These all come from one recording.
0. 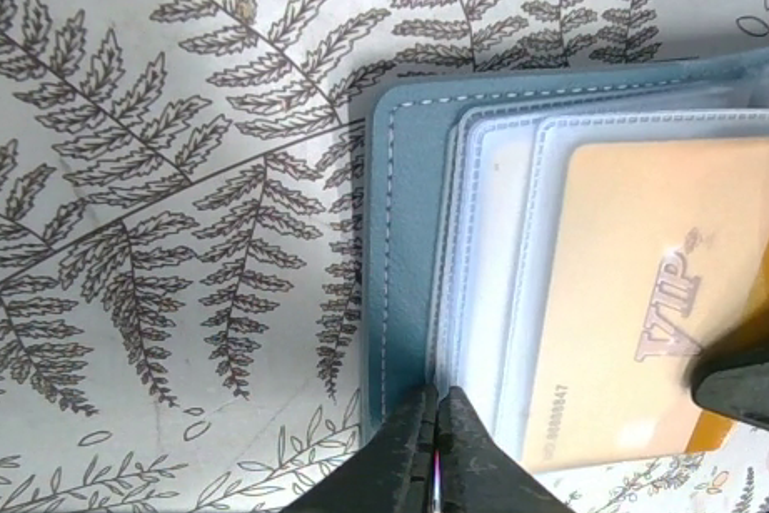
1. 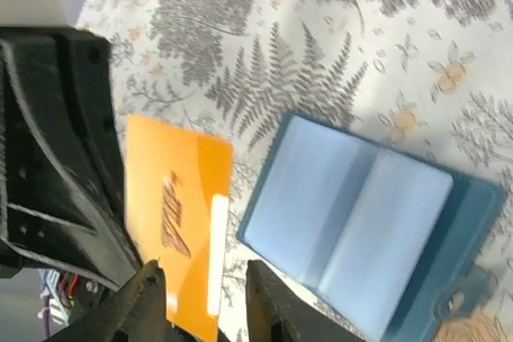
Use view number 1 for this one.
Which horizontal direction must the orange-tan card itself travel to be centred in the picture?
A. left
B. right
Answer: B. right
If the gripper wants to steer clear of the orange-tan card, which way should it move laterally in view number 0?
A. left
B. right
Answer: A. left
